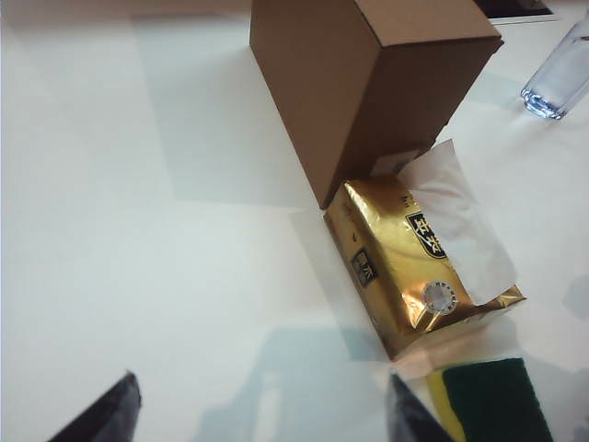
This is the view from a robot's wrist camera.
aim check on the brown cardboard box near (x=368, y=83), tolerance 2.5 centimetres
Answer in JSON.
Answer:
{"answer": false}
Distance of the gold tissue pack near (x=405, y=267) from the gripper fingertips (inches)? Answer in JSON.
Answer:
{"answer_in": 8.8}
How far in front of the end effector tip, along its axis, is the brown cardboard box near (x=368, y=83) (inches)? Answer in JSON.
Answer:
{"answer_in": 8.2}
